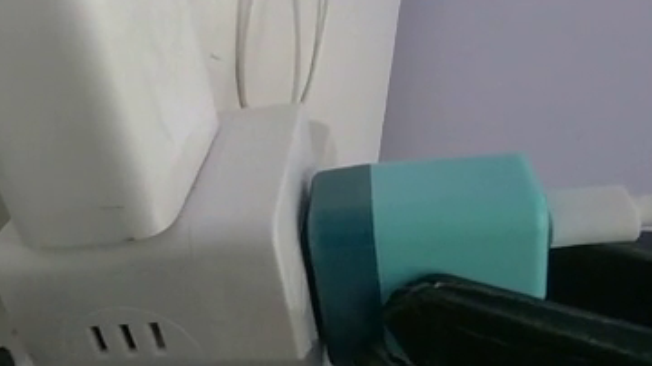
Query: Is it the teal plug or the white cube socket that is farther from the gripper's fingertips?
Result: teal plug
Query: Measured against the white plug block at (69, 58), does the teal plug sit left or right in the frame?
Result: right
Query: Compared with the teal plug, is the white plug block at (69, 58) down or up in the picture?
Result: up
